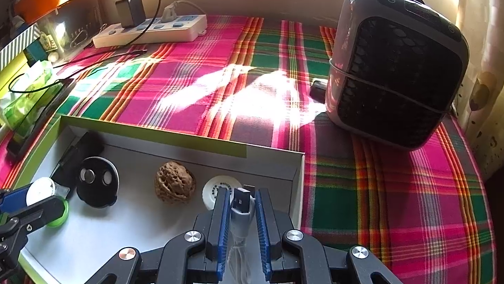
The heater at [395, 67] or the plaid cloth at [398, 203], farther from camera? The plaid cloth
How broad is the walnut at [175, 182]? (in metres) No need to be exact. About 0.03 metres
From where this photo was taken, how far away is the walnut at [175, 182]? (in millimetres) About 131 millimetres
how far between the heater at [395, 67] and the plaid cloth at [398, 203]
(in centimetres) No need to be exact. About 11 centimetres
